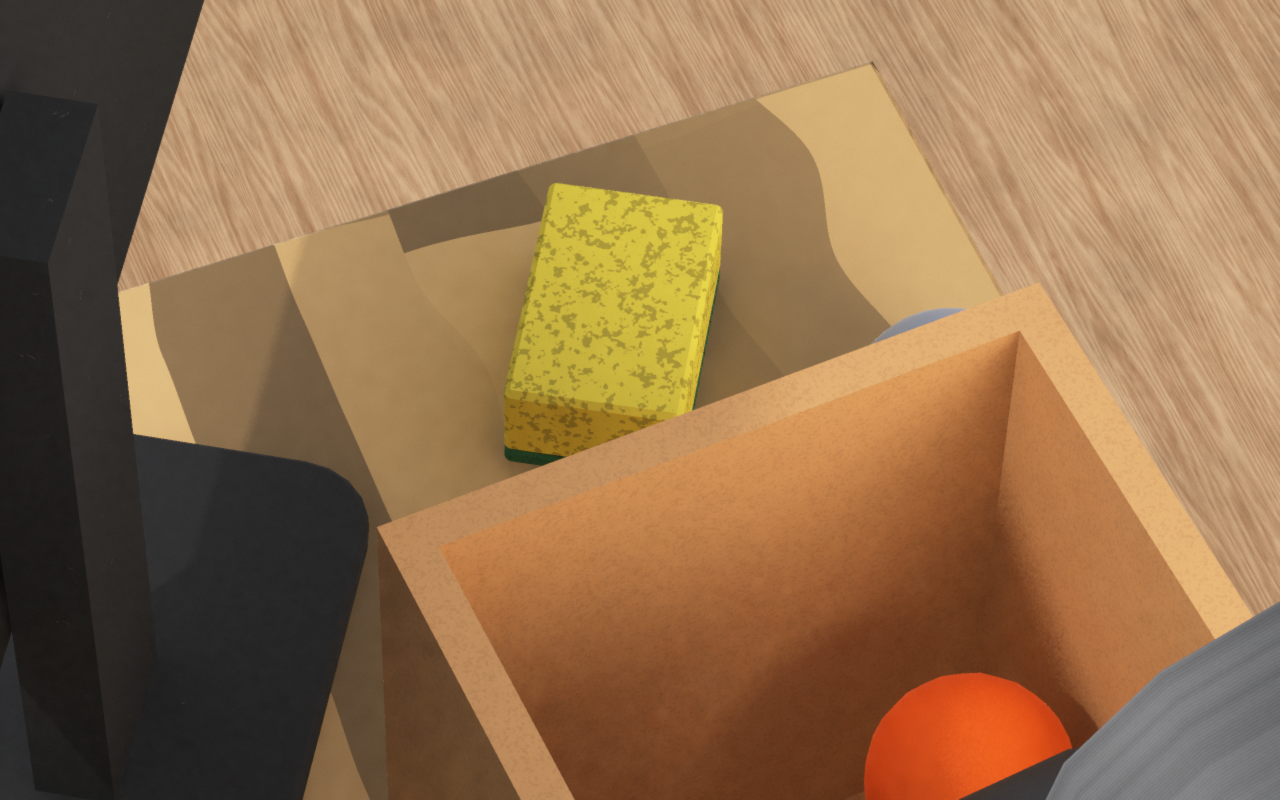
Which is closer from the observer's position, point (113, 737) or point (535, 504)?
point (535, 504)

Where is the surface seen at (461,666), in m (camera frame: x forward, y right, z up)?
(1.358, -0.047, -0.070)

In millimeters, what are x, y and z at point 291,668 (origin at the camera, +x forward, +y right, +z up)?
(1608, -108, -83)

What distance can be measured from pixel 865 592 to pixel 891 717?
0.048 metres

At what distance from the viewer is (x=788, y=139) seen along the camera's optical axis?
1748 millimetres

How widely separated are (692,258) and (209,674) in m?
0.210

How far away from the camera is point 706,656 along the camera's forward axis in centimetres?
148.7

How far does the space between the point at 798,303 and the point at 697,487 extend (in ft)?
0.983

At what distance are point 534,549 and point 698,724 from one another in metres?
0.133

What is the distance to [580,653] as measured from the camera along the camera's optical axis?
1.455 m

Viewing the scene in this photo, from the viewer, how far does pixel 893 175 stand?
1.740 m

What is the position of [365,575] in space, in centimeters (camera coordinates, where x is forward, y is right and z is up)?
(164.1, -8.7, -5.6)

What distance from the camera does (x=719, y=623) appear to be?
4.844 feet

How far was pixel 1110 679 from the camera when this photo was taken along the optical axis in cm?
145.5

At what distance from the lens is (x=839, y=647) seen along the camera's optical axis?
151.7cm

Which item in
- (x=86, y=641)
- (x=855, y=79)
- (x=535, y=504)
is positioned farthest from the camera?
(x=855, y=79)

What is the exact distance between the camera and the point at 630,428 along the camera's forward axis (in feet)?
5.385

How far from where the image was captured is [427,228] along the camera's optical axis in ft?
5.654

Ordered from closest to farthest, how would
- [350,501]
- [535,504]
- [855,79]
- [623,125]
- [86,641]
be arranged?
[535,504]
[86,641]
[350,501]
[855,79]
[623,125]

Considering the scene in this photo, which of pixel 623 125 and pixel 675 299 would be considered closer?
pixel 675 299

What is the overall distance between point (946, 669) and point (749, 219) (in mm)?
229

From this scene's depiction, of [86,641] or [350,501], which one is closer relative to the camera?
[86,641]

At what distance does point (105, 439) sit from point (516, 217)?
285mm
